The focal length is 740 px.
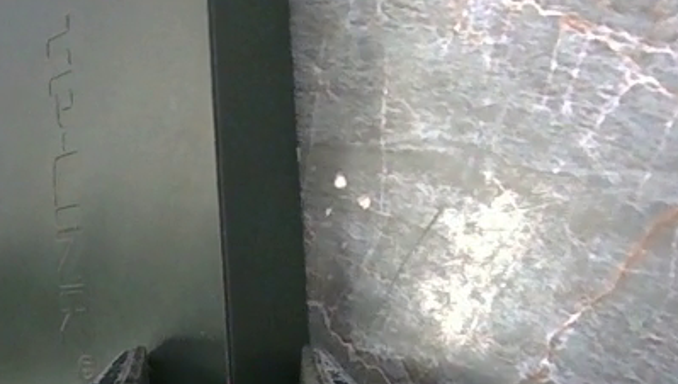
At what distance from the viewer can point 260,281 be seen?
14.2 centimetres

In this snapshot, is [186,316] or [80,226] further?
[80,226]

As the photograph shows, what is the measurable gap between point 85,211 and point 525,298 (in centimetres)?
9.5

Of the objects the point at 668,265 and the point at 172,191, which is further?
the point at 172,191

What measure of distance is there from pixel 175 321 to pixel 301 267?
29mm

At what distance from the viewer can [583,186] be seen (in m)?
0.125

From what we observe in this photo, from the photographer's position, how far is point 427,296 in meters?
0.139

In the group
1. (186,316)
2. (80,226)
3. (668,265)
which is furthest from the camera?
(80,226)

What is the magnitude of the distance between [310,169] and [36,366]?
0.272 feet

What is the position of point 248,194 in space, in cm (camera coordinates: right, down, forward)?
(-1.8, 0.1, 14.4)

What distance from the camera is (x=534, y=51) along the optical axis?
13.2 cm

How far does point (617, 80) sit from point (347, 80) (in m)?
0.051

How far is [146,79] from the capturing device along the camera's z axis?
0.152m

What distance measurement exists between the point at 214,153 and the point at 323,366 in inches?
1.77

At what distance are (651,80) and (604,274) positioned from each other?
0.030m

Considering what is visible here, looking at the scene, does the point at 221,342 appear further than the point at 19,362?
No

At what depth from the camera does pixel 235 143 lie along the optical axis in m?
0.143

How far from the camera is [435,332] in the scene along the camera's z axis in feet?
0.450

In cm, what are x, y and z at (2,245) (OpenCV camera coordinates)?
(-8.7, 1.3, 18.0)

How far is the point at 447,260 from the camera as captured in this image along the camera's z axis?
13.7 centimetres

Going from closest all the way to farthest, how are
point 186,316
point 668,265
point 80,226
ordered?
point 668,265
point 186,316
point 80,226

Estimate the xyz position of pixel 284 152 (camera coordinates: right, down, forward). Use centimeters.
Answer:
(-1.2, -0.8, 15.4)

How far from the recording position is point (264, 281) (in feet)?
0.469
